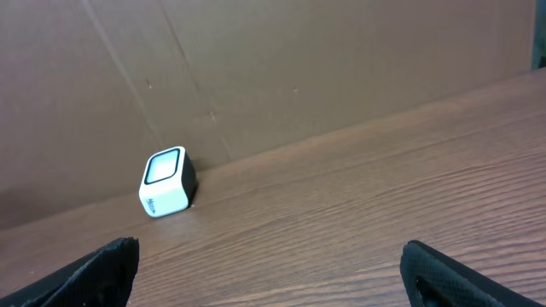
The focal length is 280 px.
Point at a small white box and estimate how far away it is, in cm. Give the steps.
Location: (169, 180)
Edges: (139, 191), (195, 172)
Apparent size = sqrt((195 - 139)**2 + (191 - 172)**2) = 59 px
Actual size ~ 11.2 cm
Distance from the camera = focal length * actual size / apparent size = 280 * 11.2 / 59 = 53.2 cm
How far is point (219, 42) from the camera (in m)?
0.55
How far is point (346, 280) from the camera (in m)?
0.28
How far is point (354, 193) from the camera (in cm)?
40.3
